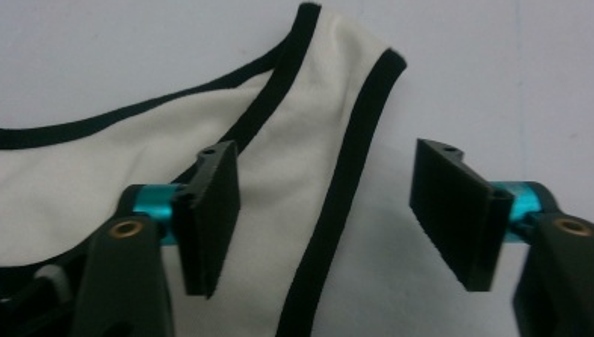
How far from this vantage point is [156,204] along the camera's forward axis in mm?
71

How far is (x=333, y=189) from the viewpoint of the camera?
0.364 ft

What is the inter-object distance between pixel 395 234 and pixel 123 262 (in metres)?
0.079

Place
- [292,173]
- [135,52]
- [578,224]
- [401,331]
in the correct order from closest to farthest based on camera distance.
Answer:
[578,224]
[401,331]
[292,173]
[135,52]

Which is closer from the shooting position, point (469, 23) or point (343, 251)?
point (343, 251)

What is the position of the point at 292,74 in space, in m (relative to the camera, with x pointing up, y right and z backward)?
(0.038, -0.002, -0.135)

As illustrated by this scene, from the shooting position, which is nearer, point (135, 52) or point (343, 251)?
point (343, 251)

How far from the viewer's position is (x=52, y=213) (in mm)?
110

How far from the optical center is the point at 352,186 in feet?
0.367

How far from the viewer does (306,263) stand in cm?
10.1

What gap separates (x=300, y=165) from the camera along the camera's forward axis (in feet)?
0.384

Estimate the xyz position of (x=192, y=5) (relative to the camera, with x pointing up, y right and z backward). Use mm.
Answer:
(78, -50, -156)

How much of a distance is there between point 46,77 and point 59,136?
0.110 ft

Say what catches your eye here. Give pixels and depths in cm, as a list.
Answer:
- strap [343, 100]: 13.0 cm

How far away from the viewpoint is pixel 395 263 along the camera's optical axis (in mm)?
102

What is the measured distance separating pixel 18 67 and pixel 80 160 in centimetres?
6.2

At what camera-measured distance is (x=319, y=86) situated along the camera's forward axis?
13.2 centimetres

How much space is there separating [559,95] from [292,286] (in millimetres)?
127
